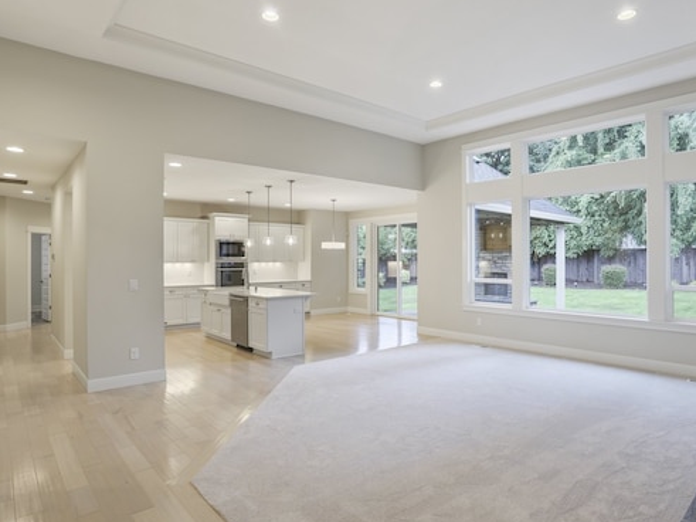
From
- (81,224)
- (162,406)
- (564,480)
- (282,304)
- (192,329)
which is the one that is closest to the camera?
(564,480)

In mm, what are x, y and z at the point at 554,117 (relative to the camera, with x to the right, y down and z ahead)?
(2872, -1989, 6061)

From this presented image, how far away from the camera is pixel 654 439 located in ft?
10.2

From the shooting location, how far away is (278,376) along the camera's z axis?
5272mm

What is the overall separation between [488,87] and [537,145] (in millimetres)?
1463

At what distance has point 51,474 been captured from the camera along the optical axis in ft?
9.53

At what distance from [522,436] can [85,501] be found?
2.83 m

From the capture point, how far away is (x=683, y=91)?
16.0 feet

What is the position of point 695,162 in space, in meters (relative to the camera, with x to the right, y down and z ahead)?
(3.90, -1.11, 4.77)

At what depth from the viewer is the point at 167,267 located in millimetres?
9774

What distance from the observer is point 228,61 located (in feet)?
16.0

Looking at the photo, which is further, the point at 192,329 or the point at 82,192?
the point at 192,329

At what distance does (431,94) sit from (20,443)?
545 centimetres

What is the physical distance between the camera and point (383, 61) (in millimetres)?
4828

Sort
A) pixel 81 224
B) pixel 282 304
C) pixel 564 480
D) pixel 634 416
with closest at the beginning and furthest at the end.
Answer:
pixel 564 480 < pixel 634 416 < pixel 81 224 < pixel 282 304

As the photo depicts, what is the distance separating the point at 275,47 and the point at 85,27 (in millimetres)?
1589

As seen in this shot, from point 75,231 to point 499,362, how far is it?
17.2ft

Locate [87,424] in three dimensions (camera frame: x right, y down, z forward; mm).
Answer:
(-2098, 1331, 3777)

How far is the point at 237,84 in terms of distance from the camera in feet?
17.3

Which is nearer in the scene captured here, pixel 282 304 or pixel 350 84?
pixel 350 84

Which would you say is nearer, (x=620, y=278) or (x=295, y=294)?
(x=620, y=278)

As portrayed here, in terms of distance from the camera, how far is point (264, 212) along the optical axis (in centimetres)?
1091

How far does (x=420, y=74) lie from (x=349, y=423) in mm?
3853
